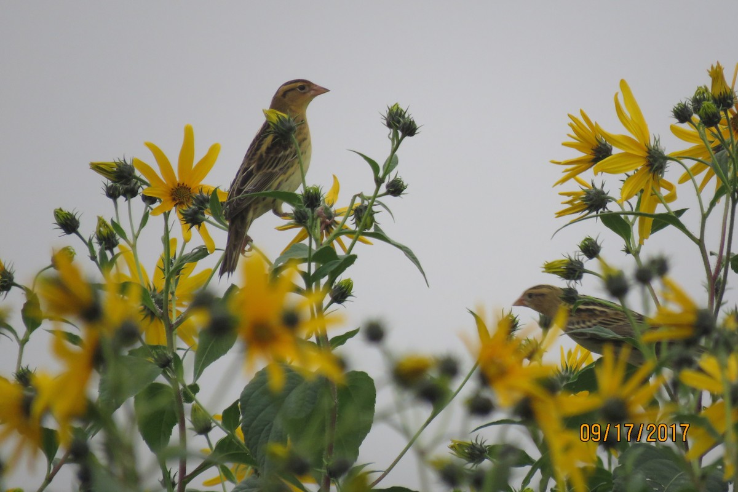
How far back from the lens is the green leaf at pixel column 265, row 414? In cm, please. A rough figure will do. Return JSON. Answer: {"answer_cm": 81}
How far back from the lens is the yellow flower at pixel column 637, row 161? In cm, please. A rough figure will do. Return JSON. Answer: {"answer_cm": 99}
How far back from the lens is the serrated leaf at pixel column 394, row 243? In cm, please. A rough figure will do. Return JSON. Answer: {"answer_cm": 87}
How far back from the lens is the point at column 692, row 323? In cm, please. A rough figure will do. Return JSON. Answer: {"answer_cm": 61}
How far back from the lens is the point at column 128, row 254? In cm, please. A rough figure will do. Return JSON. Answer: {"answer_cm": 101}
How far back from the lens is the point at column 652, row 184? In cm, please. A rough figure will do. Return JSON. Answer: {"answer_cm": 99}
